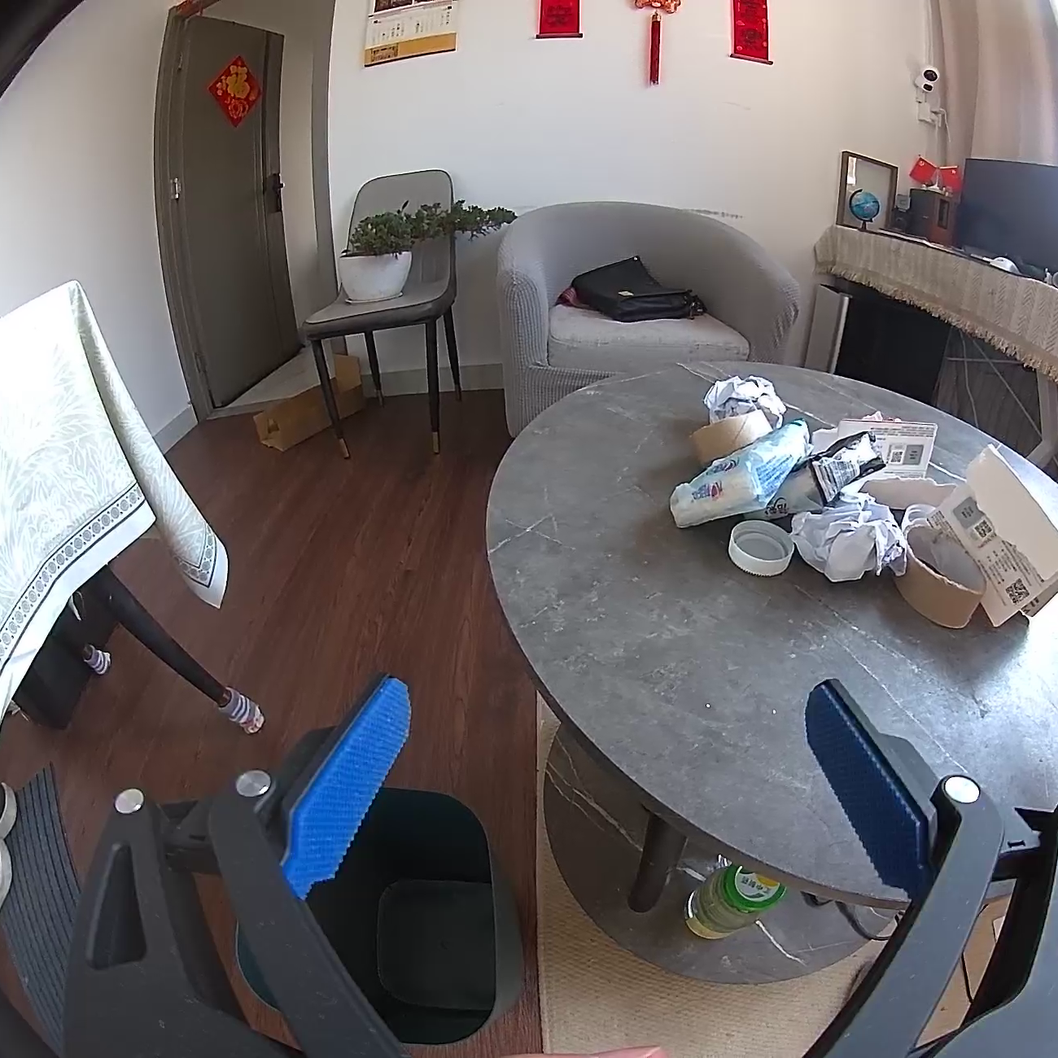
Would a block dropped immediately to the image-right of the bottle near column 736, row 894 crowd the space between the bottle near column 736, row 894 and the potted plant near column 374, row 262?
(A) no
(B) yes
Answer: (A) no
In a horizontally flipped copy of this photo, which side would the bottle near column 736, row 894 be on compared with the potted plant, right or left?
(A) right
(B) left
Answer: (B) left
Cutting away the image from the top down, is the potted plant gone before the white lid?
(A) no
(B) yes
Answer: (B) yes
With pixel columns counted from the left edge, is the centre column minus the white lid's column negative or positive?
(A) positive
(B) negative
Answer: (B) negative
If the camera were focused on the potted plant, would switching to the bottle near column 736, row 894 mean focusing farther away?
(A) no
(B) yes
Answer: (A) no
